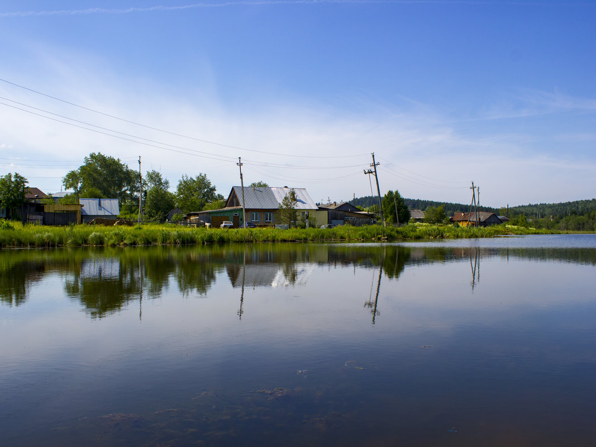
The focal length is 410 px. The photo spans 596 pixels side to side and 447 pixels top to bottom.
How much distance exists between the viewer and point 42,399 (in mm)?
4603

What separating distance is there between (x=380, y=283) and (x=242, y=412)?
913 centimetres

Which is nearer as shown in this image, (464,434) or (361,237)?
(464,434)

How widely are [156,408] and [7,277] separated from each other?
1246 centimetres

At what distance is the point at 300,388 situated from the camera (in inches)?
193

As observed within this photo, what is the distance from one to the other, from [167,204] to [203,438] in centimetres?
7627

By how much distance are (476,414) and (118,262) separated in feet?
57.9

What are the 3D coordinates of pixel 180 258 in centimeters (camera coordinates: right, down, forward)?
(-600, 181, 2047)

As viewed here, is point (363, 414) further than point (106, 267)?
No

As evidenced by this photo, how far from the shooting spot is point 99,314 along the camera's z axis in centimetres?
852

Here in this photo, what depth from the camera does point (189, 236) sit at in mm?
33647

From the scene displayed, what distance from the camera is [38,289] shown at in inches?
446

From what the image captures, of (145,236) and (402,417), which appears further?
(145,236)

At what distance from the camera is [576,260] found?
2119cm

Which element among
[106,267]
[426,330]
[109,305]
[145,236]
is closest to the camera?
[426,330]

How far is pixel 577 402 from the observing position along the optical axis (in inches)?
182

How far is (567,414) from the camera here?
14.3 ft

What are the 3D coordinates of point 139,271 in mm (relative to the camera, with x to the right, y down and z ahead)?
(-5999, 1831, 15176)

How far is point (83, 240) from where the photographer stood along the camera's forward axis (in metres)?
30.3

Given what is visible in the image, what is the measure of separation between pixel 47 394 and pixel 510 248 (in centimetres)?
3195

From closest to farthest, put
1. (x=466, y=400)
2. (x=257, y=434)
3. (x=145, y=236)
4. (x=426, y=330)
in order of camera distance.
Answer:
(x=257, y=434) → (x=466, y=400) → (x=426, y=330) → (x=145, y=236)

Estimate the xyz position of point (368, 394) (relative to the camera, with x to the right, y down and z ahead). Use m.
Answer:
(0.81, 1.97, 4.73)

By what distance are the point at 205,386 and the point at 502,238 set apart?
52585mm
